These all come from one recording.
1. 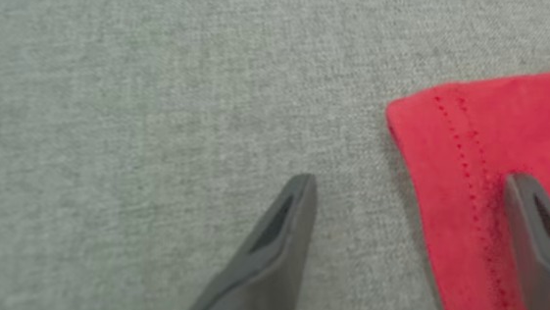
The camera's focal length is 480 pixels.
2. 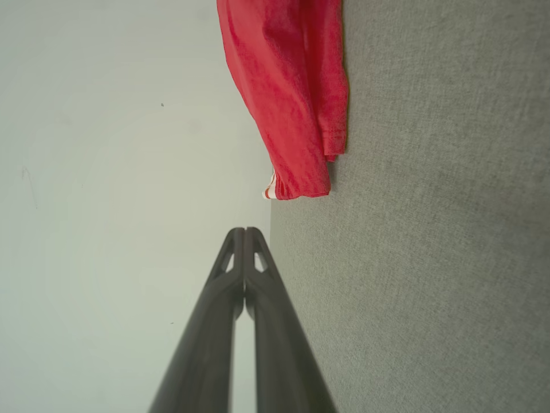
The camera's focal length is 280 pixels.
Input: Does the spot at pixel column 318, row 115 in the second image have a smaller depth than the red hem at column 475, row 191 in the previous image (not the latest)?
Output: No
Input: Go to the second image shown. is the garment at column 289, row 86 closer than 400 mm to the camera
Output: Yes
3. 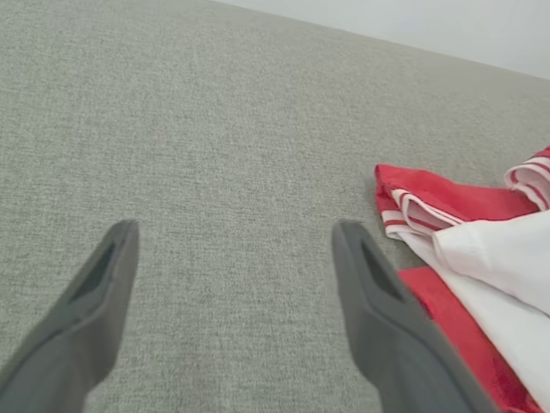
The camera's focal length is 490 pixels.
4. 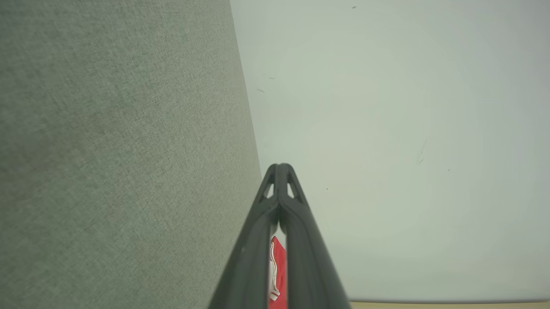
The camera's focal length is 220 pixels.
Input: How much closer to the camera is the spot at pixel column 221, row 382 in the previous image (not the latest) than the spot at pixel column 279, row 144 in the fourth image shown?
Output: 489 mm
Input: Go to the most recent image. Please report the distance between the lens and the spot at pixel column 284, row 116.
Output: 619 mm
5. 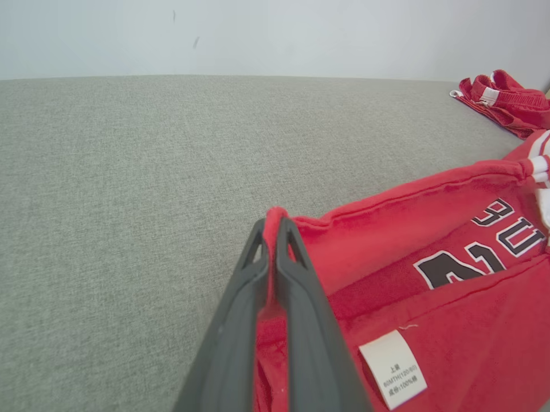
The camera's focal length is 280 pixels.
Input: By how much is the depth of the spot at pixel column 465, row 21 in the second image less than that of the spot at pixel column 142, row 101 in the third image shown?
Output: 164 mm
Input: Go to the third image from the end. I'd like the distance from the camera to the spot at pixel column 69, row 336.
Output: 74 mm
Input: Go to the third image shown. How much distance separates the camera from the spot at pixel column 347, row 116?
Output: 331 mm
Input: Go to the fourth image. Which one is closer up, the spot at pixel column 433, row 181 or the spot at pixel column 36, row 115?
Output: The spot at pixel column 36, row 115
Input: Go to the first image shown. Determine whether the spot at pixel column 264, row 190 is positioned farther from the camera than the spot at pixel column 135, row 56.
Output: No
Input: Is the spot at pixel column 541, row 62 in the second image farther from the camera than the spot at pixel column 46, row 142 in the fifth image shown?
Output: No
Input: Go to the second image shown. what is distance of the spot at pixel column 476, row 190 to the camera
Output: 118 mm
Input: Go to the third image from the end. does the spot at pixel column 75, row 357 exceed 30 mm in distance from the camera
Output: Yes
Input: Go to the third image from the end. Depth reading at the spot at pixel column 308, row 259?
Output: 234 mm
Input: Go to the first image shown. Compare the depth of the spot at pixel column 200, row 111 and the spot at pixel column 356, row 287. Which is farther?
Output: The spot at pixel column 200, row 111
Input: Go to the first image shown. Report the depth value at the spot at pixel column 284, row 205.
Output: 94 mm
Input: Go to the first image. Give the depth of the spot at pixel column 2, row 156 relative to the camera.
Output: 119 mm
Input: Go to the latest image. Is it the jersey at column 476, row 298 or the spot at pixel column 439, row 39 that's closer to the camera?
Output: The jersey at column 476, row 298
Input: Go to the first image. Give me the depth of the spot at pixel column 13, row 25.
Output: 138 mm
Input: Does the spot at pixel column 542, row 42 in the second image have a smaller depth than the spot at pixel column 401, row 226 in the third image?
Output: Yes
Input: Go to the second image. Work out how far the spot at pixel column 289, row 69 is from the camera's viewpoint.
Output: 171 mm
